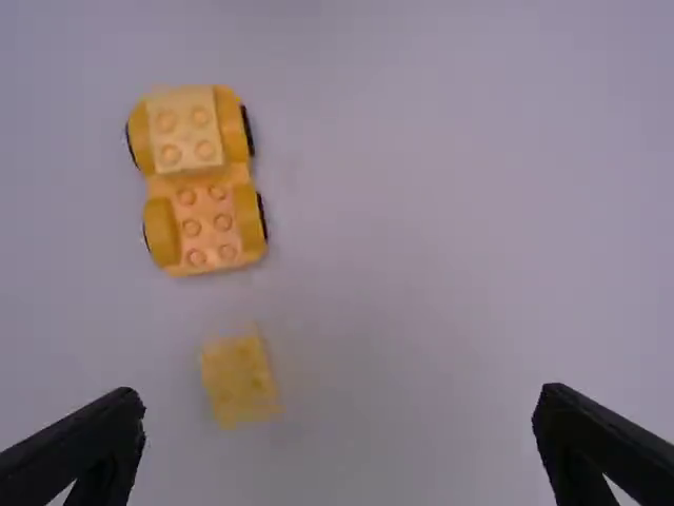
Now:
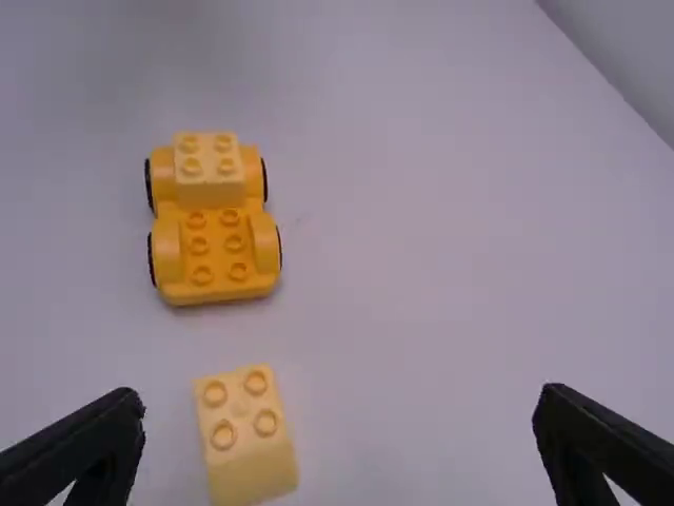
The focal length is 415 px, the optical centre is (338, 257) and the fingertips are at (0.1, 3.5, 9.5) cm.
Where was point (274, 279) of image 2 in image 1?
[261, 256]
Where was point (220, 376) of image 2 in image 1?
[218, 352]
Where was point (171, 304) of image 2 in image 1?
[174, 274]
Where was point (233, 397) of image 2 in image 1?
[229, 369]
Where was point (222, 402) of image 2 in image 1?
[221, 372]
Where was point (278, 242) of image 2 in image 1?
[260, 219]
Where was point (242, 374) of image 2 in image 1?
[236, 349]
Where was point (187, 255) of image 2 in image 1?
[181, 237]
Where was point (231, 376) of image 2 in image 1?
[227, 352]
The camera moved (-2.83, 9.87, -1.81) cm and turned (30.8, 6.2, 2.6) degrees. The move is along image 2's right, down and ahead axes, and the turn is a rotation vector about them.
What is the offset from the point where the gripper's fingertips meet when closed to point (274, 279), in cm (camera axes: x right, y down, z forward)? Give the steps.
In image 1: (261, 256)
Lens distortion: small
Corrected for the turn = (261, 256) rotated by (-30.8, -6.2, -2.6) degrees = (201, 513)
Parallax in y = 513 - 279 = 234 px
Pixels from centre = 513 - 257 = 256 px
Depth = (focal length * move down - pixels from centre * move ahead) / parallax = (415 * 9.87 - 256 * (-1.81)) / 234 = (4096.05 - (-463.36)) / 234 = 4559.41 / 234 = 19.5 cm
Right of the camera = (x - centre x) * depth / focal length = (274 - 338) * 19.5 / 415 = -3.0 cm
Down from the camera = (y - centre y) * depth / focal length = (279 - 257) * 19.5 / 415 = 1.0 cm
From the fingertips = (right, down, depth) - fingertips = (-3.0, 1.0, 19.5) - (0.1, 3.5, 9.5) = (-3.1, -2.5, 10.0) cm
Between the fingers? no
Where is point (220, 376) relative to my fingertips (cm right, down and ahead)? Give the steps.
In image 1: (218, 352)
Lens distortion: small
Corrected for the turn = (218, 352) rotated by (-30.8, -6.2, -2.6) degrees = (125, 678)
Parallax in y = 678 - 376 = 302 px
Pixels from centre = 678 - 257 = 421 px
Depth = (focal length * move down - pixels from centre * move ahead) / parallax = (415 * 9.87 - 421 * (-1.81)) / 302 = (4096.05 - (-762.01)) / 302 = 4858.06 / 302 = 16.1 cm
Right of the camera = (x - centre x) * depth / focal length = (220 - 338) * 16.1 / 415 = -4.6 cm
Down from the camera = (y - centre y) * depth / focal length = (376 - 257) * 16.1 / 415 = 4.6 cm
From the fingertips = (right, down, depth) - fingertips = (-4.6, 4.6, 16.1) - (0.1, 3.5, 9.5) = (-4.7, 1.1, 6.6) cm
Between the fingers? no
